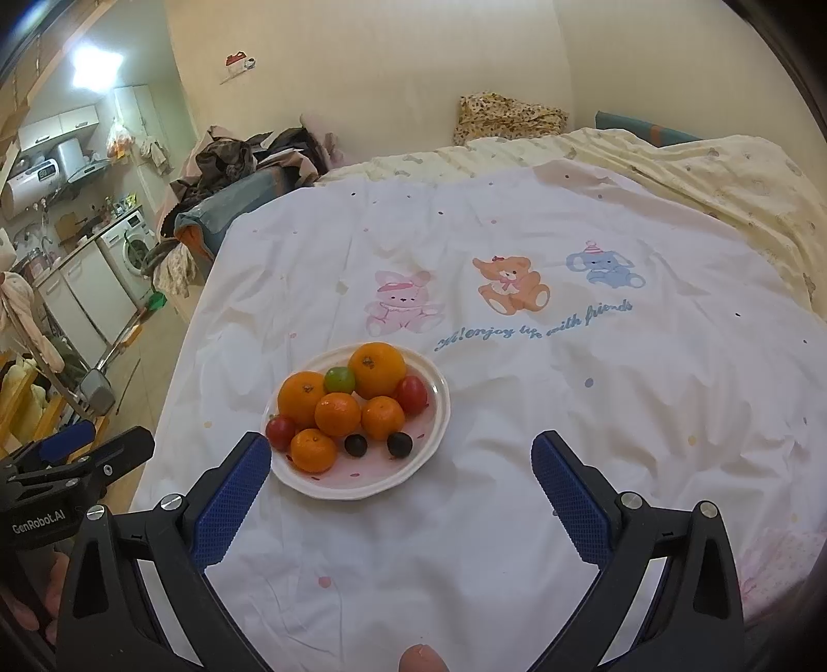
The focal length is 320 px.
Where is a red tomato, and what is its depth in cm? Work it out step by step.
Location: (412, 393)
Edges: (402, 380), (422, 410)
Span in pixels = √((422 − 402)² + (410 − 380)²) = 36 px
True span ≈ 3.7 cm
Distance from the camera = focal length × true span / span in pixels = 320 × 3.7 / 36 = 32.9 cm
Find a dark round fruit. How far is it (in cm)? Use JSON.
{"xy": [400, 444], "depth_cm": 27.8}
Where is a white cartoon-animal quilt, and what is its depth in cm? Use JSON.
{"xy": [578, 304], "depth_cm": 36.1}
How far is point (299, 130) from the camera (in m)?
1.138
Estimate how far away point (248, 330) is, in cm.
45.5
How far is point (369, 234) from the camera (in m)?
0.602
